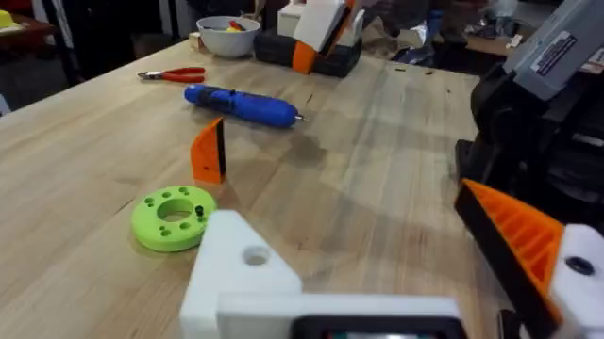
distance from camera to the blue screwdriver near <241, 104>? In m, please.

0.57 m

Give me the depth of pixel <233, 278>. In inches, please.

5 in

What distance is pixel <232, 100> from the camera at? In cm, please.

58 cm

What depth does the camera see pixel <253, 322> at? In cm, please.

10 cm

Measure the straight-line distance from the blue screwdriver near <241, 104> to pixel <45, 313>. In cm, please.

38 cm

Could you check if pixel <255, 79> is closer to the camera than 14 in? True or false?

false

